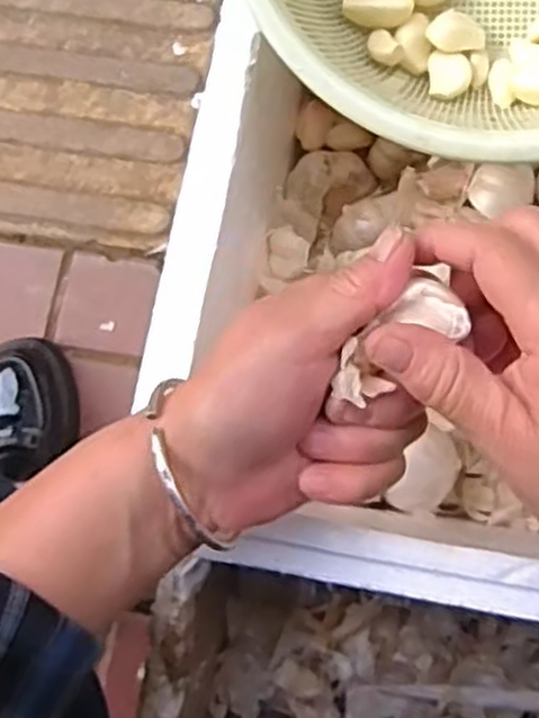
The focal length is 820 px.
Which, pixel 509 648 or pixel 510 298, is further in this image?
pixel 509 648

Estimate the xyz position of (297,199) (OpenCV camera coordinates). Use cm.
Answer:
(1.7, -9.6, 48.2)

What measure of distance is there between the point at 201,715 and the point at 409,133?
435 millimetres

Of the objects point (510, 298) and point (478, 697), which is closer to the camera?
point (510, 298)

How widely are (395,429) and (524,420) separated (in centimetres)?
4.9

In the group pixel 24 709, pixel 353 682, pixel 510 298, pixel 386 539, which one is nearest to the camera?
pixel 510 298

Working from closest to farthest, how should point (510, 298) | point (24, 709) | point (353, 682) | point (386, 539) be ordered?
point (510, 298)
point (24, 709)
point (386, 539)
point (353, 682)

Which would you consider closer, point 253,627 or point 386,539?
point 386,539

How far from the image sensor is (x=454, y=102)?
16.08 inches

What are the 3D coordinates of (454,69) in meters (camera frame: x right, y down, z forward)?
(0.096, -0.151, 0.405)

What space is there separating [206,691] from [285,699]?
55 millimetres

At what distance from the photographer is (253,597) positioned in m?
0.636

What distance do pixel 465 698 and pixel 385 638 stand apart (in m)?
0.070

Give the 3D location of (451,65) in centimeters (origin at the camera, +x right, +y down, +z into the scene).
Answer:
(9.5, -15.3, 40.5)

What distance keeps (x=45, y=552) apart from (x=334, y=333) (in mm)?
117

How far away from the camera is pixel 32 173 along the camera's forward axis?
2.728ft

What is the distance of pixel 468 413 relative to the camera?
10.35 inches

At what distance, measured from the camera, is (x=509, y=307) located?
261 mm

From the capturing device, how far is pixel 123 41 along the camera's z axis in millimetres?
839

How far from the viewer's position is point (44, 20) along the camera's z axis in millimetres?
843

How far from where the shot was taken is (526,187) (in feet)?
1.400

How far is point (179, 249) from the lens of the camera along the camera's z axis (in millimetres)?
382
